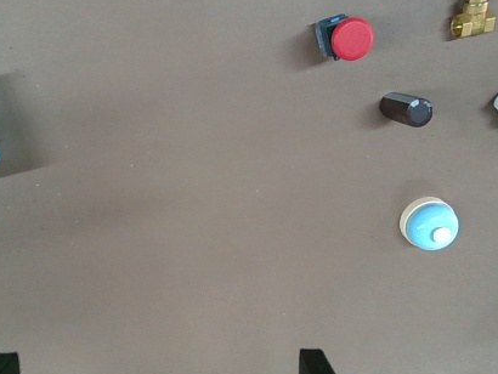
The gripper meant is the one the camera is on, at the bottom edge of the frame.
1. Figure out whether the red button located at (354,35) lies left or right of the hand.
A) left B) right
B)
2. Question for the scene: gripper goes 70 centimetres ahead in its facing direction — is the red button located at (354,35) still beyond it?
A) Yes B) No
B)
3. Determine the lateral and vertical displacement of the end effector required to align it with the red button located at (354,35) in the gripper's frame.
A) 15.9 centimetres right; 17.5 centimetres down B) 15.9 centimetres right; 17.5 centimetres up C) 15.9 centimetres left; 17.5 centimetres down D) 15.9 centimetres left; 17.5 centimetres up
B)
